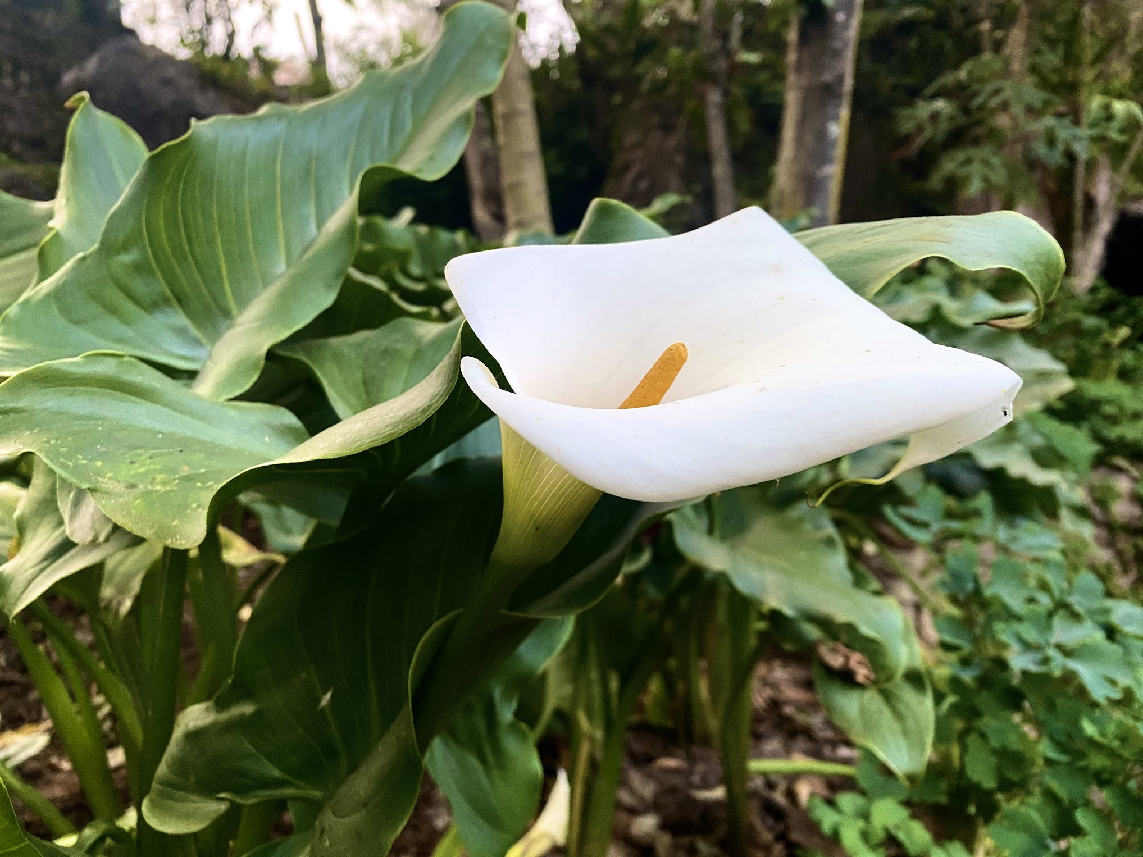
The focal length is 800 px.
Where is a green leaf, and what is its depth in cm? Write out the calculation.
Location: (333, 661)
Opposite edges: (185, 832), (494, 465)
Size in pixels = sqrt((494 - 185)^2 + (832 - 465)^2) = 480 px
Physical size: about 15.9 cm
Depth = focal length * physical size / size in pixels = 800 * 15.9 / 480 = 26.5 cm
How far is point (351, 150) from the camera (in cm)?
36.7
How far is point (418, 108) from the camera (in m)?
0.37
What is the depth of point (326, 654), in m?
0.27
